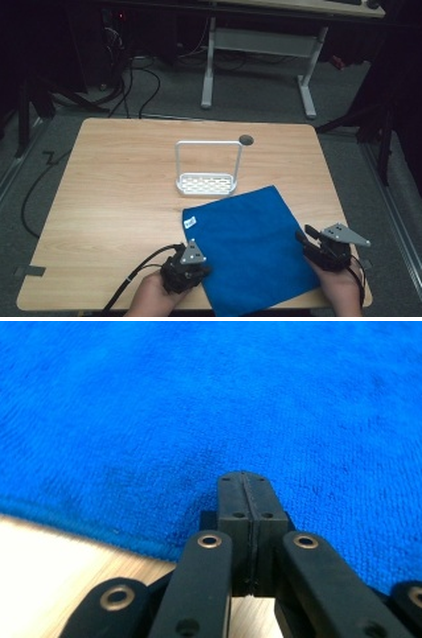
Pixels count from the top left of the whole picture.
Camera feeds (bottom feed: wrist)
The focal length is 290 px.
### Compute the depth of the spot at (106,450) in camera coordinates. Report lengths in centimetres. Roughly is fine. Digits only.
15

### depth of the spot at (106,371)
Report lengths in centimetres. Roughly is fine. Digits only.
18

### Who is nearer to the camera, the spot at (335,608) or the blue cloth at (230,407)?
spot at (335,608)

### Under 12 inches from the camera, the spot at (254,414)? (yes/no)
Yes

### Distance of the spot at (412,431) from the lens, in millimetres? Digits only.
183

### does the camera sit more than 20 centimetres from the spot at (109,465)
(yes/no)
No

